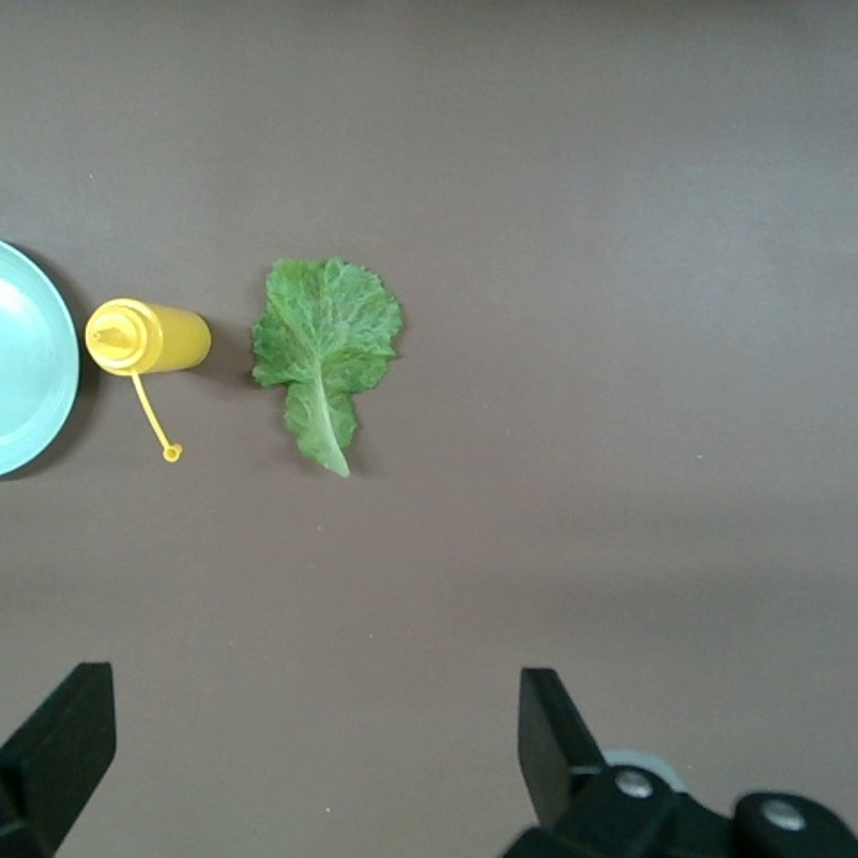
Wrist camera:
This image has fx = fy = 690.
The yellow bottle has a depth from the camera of 41.9 cm.
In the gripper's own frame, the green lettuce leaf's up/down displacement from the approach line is 8.7 cm up.
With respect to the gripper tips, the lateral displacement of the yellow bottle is 12.0 cm left.
